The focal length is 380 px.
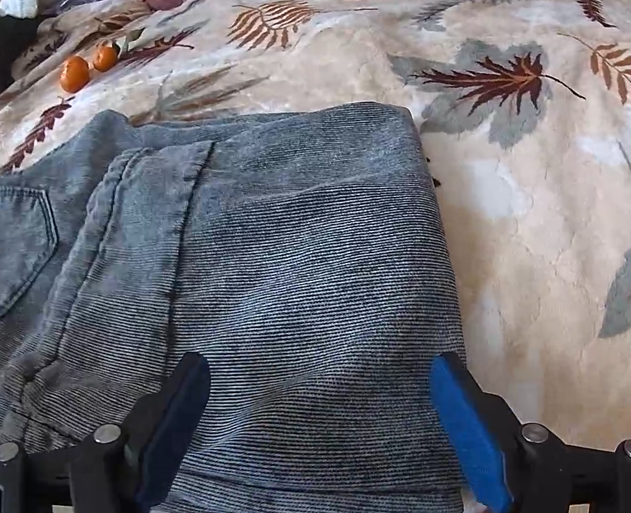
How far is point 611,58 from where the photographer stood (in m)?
0.240

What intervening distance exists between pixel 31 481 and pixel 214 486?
65mm

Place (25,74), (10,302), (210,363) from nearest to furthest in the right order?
(210,363), (10,302), (25,74)

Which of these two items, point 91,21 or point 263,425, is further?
point 91,21

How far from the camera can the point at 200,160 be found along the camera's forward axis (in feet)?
0.631

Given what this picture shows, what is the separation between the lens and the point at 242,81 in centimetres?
28.6

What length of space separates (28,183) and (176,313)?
7.25 inches

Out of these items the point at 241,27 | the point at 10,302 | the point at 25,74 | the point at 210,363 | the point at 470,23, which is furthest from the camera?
the point at 25,74

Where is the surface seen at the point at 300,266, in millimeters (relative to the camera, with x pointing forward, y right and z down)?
(148, -6, 4)

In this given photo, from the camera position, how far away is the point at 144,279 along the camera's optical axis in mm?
156

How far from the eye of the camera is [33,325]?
0.526 feet

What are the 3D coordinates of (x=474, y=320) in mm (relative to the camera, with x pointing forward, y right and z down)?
(141, 63, 25)

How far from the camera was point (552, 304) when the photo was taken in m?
0.135

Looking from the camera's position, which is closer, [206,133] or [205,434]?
[205,434]

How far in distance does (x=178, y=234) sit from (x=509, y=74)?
255mm

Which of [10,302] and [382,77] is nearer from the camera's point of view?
[10,302]

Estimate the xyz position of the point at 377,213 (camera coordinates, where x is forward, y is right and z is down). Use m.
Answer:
(0.151, 0.025, -0.017)

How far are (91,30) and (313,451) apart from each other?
2.287 ft

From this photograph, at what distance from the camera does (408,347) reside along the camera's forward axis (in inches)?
4.76

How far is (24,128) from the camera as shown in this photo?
34.6 centimetres

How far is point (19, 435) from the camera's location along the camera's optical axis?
11.0cm

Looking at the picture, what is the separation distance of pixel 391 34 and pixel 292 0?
202 mm

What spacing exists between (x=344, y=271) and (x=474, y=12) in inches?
13.10
